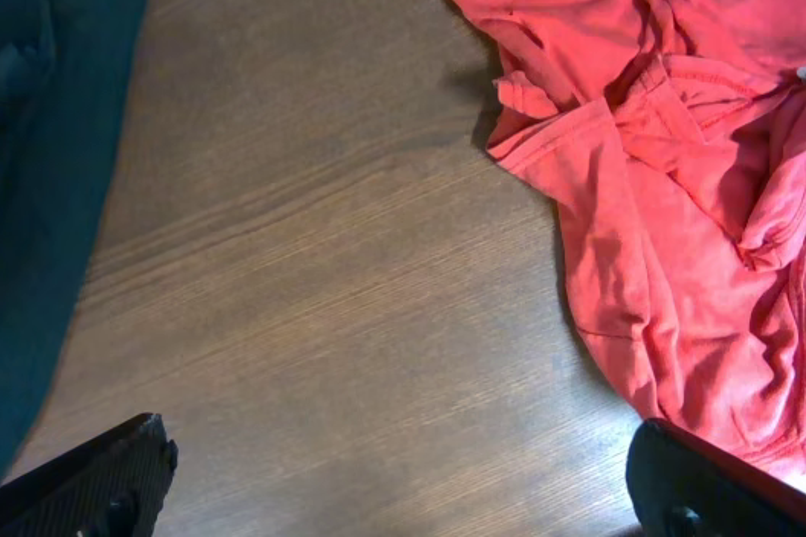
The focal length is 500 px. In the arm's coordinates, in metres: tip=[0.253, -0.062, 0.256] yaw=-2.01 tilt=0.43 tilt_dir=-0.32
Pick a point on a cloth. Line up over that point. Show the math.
Cloth: at (22, 48)
Where the gripper would land: (419, 308)
Error right in the image ≈ -0.290 m
Error up in the image ≈ 0.189 m
Image right, in the arm's axes = (cos(yaw), sin(yaw)) = (cos(-2.01), sin(-2.01)) = (-0.425, -0.905)
Image up, in the arm's axes = (-sin(yaw), cos(yaw)) = (0.905, -0.425)
Move = error right × image right + error up × image up = -0.290 × (-0.425, -0.905) + 0.189 × (0.905, -0.425) = (0.294, 0.182) m
New position = tip + move = (0.253, -0.062) + (0.294, 0.182) = (0.547, 0.120) m
Distance to move = √(0.294² + 0.182²) = 0.346 m
Lined up already (within 0.02 m)? 0.346 ≥ 0.02, so no
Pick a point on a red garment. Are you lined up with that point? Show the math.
Red garment: at (706, 157)
Where the gripper would land: (419, 308)
Error right in the image ≈ 0.185 m
Error up in the image ≈ 0.101 m
Image right, in the arm's axes = (cos(yaw), sin(yaw)) = (cos(-2.01), sin(-2.01)) = (-0.425, -0.905)
Image up, in the arm's axes = (-sin(yaw), cos(yaw)) = (0.905, -0.425)
Move = error right × image right + error up × image up = 0.185 × (-0.425, -0.905) + 0.101 × (0.905, -0.425) = (0.013, -0.210) m
New position = tip + move = (0.253, -0.062) + (0.013, -0.210) = (0.266, -0.272) m
Distance to move = √(0.013² + (-0.210)²) = 0.210 m
Lined up (within 0.02 m)? 0.210 ≥ 0.02, so no
